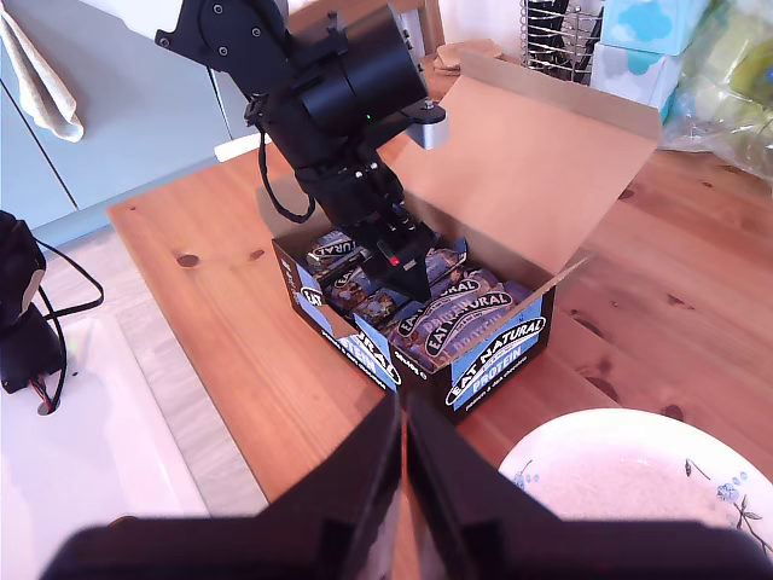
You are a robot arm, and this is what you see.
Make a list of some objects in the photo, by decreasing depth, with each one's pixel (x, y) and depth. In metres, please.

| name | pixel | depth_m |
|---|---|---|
| white towel | [45, 97] | 1.800 |
| black wire basket | [559, 38] | 0.833 |
| blue and white box | [651, 79] | 0.677 |
| clear plastic bag | [722, 102] | 0.667 |
| open cardboard snack box | [530, 162] | 0.501 |
| purple snack bar | [414, 328] | 0.450 |
| purple snack bar | [449, 340] | 0.430 |
| white floral plate | [592, 464] | 0.405 |

